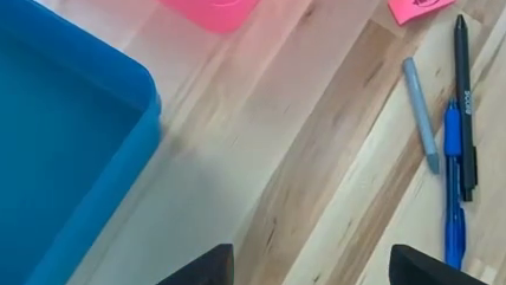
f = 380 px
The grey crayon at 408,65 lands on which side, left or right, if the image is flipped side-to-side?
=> Left
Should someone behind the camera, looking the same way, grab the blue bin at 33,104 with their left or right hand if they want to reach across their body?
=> Right
